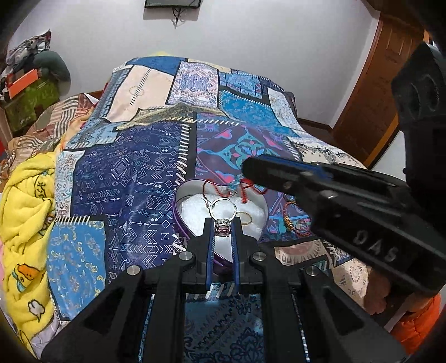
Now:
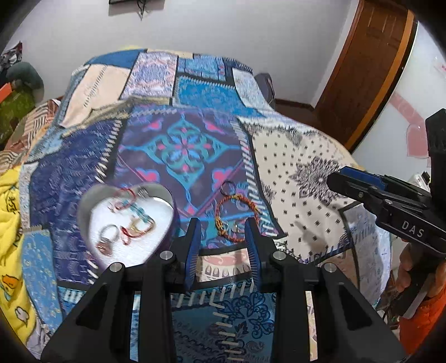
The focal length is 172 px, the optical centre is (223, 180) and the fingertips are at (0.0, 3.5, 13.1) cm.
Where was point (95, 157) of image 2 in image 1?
[169, 155]
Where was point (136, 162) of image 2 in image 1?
[214, 165]
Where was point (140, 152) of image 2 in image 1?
[217, 156]
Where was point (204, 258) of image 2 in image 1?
[279, 248]
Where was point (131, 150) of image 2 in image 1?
[209, 153]
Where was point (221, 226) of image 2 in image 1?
[290, 224]
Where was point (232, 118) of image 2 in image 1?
[283, 136]
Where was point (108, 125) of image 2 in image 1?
[176, 126]
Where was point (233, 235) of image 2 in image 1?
[298, 232]
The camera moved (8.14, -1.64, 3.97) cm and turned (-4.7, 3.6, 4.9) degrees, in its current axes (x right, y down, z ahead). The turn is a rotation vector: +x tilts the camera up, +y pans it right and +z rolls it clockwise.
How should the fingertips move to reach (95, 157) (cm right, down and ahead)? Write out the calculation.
Match in image 1: (169, 155)
Lens distortion: too large to triangulate
Depth by eye ≈ 18.4 cm
Right of the camera ≈ -17.5 cm
Down from the camera ≈ -3.0 cm
Offset = (right, down, depth) - fingertips = (-17.5, -3.0, 18.4) - (0.0, 3.5, 13.1) = (-17.5, -6.5, 5.3) cm
Between the fingers? no
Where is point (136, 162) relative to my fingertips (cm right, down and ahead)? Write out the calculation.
Match in image 1: (214, 165)
Lens distortion: too large to triangulate
Depth by eye ≈ 19.9 cm
Right of the camera ≈ -11.2 cm
Down from the camera ≈ -2.2 cm
Offset = (right, down, depth) - fingertips = (-11.2, -2.2, 19.9) - (0.0, 3.5, 13.1) = (-11.2, -5.7, 6.8) cm
Between the fingers? no
